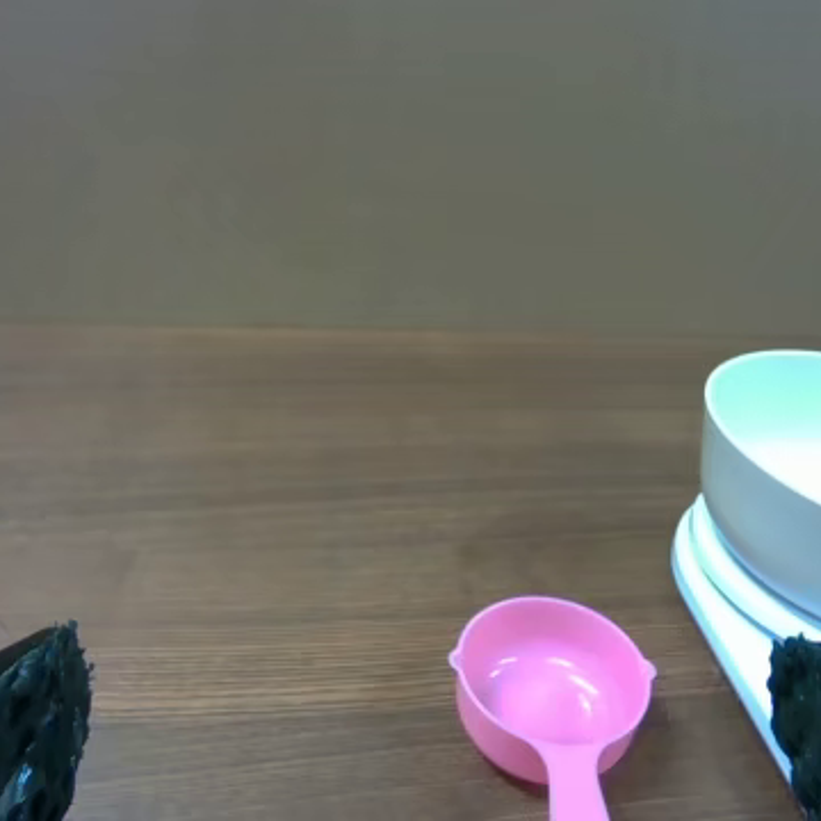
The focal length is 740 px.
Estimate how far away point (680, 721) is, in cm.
30.4
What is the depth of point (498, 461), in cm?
46.4
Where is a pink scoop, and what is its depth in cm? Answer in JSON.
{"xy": [555, 673], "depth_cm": 31.0}
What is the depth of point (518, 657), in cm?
31.2
